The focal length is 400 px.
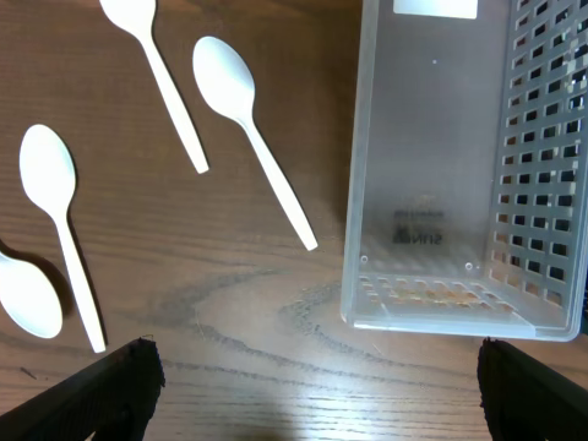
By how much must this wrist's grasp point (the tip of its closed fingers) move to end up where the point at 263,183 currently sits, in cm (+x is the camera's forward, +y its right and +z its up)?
(19.5, -2.6, 6.1)

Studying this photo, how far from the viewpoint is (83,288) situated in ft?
0.975

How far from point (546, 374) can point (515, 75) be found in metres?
0.267

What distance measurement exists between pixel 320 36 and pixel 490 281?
0.714 ft

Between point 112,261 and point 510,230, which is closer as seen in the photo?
point 510,230

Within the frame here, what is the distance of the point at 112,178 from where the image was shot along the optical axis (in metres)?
0.292

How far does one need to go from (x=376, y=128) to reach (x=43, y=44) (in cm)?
24.2

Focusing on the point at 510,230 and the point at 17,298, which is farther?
the point at 17,298

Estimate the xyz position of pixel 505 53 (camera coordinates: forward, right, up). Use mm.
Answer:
(279, 153, 121)

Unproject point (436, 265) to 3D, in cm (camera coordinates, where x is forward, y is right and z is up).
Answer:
(29.0, 10.6, -3.3)

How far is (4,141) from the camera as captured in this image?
0.957ft

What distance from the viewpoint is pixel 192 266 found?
0.968 ft

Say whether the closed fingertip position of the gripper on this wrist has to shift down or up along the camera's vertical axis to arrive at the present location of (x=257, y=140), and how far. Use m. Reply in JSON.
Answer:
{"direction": "up", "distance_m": 0.091}

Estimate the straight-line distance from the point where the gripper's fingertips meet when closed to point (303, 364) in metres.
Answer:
0.217

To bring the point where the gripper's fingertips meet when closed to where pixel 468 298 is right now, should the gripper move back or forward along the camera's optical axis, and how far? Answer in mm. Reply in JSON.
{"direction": "forward", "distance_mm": 155}

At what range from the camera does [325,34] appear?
282mm

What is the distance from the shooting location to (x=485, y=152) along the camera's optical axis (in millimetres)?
284

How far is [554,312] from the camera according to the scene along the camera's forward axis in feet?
0.730

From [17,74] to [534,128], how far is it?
0.357m

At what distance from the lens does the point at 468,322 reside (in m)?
0.207

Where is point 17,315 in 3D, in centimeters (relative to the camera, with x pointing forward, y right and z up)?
(29.7, -20.0, -6.9)

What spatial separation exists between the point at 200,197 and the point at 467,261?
0.663ft

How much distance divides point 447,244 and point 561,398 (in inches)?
9.31

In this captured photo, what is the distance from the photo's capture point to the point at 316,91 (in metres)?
0.285
